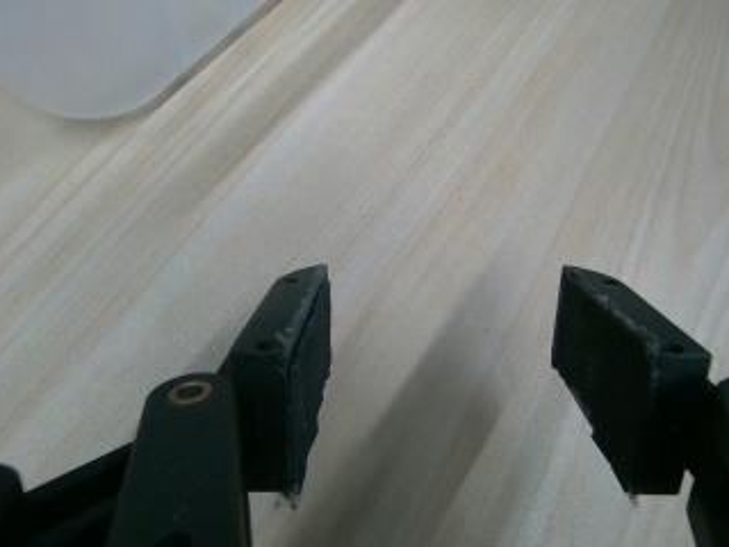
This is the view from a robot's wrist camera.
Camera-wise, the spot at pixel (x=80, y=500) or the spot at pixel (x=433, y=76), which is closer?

spot at pixel (x=80, y=500)

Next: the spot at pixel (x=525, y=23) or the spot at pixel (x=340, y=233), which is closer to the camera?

spot at pixel (x=340, y=233)

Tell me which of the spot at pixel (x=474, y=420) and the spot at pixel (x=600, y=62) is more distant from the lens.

spot at pixel (x=600, y=62)

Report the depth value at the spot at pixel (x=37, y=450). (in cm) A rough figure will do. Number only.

11

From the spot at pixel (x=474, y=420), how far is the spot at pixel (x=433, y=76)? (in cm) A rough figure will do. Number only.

11

